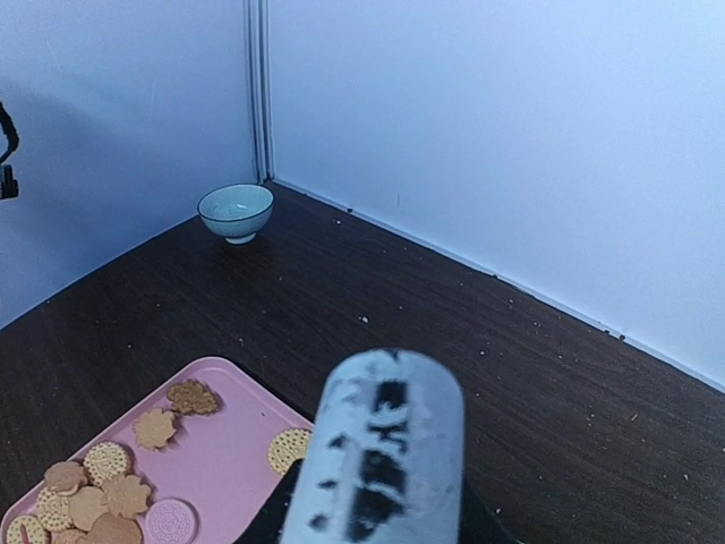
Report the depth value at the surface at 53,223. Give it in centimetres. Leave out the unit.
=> 43.1
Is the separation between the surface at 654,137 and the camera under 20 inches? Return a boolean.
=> true
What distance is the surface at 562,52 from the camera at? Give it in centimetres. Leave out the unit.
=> 34.7
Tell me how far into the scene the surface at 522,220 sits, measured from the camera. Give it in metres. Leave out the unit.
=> 0.482
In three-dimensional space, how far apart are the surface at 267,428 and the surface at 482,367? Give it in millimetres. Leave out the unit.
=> 227
